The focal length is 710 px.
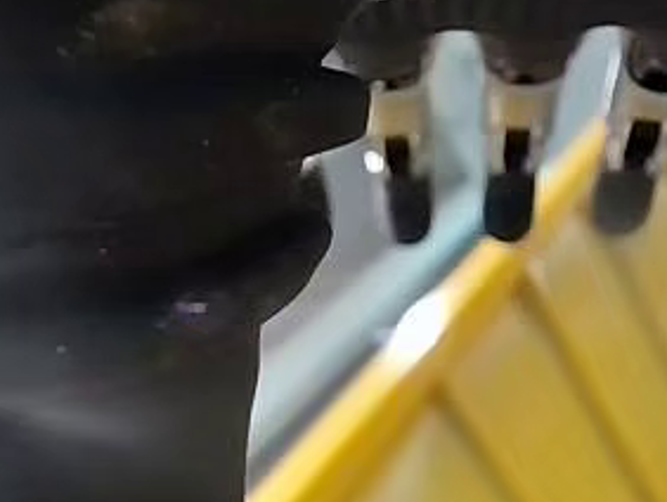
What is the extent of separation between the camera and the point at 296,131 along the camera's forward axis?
6.5 cm

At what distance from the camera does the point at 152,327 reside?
61 mm

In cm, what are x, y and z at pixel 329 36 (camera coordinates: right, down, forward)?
(0.0, -1.9, 6.8)

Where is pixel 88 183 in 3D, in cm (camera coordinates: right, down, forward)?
(-1.7, -0.5, 5.4)

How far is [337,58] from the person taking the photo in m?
0.12

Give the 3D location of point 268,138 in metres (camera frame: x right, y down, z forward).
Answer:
(-0.005, -0.009, 0.062)

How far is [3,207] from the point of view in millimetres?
53

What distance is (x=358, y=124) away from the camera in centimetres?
7.5

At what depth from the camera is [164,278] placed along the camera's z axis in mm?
62

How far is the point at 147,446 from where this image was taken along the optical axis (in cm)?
7.0

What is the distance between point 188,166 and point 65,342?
16 mm

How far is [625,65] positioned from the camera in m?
0.13

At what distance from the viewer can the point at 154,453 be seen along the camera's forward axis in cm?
7.0
